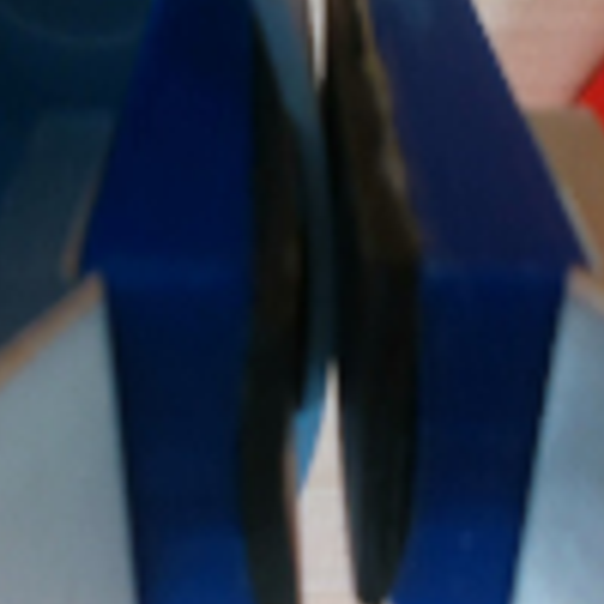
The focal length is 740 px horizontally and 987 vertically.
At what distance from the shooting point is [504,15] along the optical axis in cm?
15.9

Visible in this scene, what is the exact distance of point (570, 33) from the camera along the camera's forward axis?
16.3cm

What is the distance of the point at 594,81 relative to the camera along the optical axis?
0.552ft

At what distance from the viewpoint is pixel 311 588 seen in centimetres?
24.5

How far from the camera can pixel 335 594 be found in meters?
0.25

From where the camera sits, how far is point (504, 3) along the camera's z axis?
15.8cm
